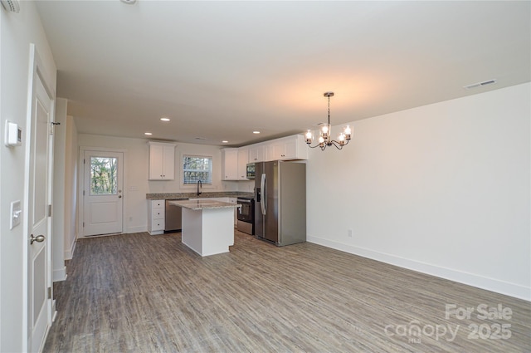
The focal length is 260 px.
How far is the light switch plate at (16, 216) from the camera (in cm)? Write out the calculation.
Endpoints: (16, 200), (15, 227)
True span ≈ 14.2 cm
Span in pixels = √((16 − 15)² + (227 − 200)²) = 27 px
Depth = focal length × true span ÷ span in pixels = 260 × 14.2 ÷ 27 = 136.7 cm
